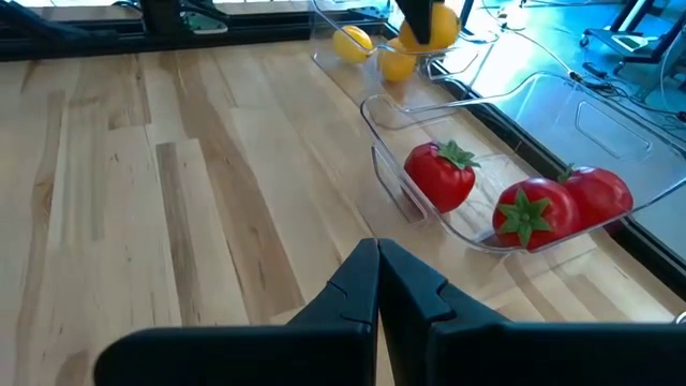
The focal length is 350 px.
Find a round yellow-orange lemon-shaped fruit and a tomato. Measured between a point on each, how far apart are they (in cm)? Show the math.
Round yellow-orange lemon-shaped fruit: pixel (354, 53), depth ≈ 53.4 cm
Tomato: pixel (440, 164), depth ≈ 31.1 cm
Difference in the image plane ≈ 20.4 cm
Depth difference = 53.4 - 31.1 = 22.3 cm
Straight-line distance = sqrt(difference in the image plane^2 + depth difference^2) = sqrt(20.4^2 + 22.3^2) = 30.2 cm
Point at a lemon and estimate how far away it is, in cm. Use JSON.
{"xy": [397, 63], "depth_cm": 50.4}
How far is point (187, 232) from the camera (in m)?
0.304
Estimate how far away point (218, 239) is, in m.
0.303
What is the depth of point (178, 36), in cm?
51.6
